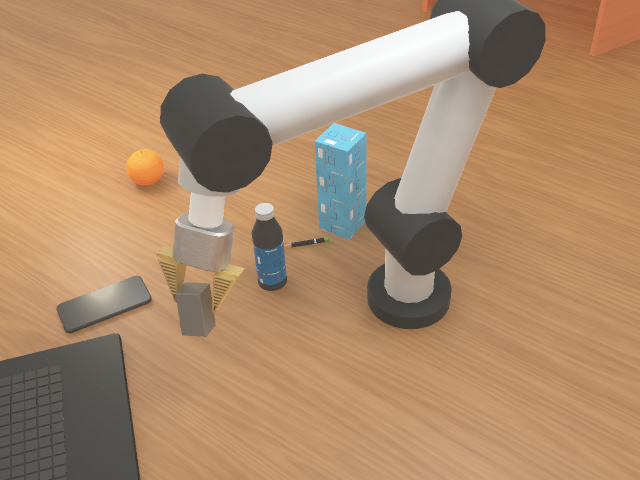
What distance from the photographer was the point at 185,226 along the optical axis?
3.260 ft

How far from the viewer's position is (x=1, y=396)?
116.0cm

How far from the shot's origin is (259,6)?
2.191 m

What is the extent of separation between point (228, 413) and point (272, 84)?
496 millimetres

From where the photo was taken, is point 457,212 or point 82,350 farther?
point 457,212

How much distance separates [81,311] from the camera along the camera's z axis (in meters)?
1.294

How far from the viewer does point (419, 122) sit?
1.703 m

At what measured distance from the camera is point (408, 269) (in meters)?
1.149

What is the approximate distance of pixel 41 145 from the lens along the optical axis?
169.6cm

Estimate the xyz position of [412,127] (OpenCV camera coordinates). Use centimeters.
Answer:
(20.5, -25.0, 168.9)

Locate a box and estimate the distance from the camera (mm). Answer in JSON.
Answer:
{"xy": [341, 179], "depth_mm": 1331}

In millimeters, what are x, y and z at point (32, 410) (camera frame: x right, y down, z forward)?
(-429, 255, 1137)

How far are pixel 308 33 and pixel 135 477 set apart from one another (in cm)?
135.6

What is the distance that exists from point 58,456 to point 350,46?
1299 mm

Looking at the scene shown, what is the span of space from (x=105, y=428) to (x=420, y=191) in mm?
574

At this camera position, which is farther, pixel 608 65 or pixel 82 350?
pixel 608 65

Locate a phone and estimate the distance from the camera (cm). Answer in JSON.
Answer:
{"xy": [103, 304], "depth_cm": 130.4}

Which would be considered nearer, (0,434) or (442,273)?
(0,434)

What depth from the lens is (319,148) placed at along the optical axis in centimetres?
131.5
